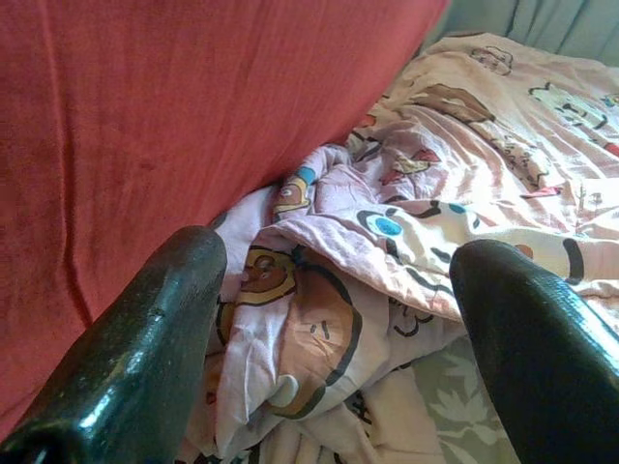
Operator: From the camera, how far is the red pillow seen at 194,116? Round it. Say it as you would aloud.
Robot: Eighteen centimetres.
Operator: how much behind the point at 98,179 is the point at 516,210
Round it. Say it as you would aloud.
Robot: Forty-one centimetres.
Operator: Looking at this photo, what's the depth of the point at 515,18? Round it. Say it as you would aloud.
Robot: One hundred twenty-two centimetres.
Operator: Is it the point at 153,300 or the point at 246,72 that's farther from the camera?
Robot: The point at 246,72.
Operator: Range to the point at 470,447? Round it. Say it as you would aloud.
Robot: Thirty-five centimetres.
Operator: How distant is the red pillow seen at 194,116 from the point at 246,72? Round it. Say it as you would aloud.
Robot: Four centimetres.
